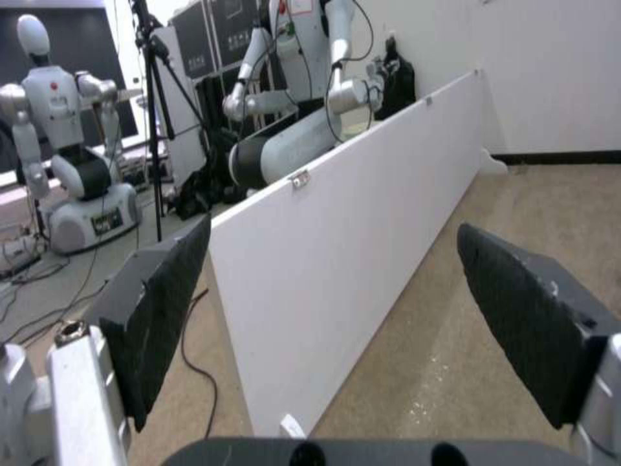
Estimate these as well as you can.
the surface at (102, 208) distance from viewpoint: 207.0 cm.
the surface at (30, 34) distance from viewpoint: 194.3 cm.
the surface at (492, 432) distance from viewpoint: 60.4 cm.
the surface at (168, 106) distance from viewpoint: 216.0 cm.
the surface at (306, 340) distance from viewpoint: 63.3 cm.
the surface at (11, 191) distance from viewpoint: 281.4 cm.
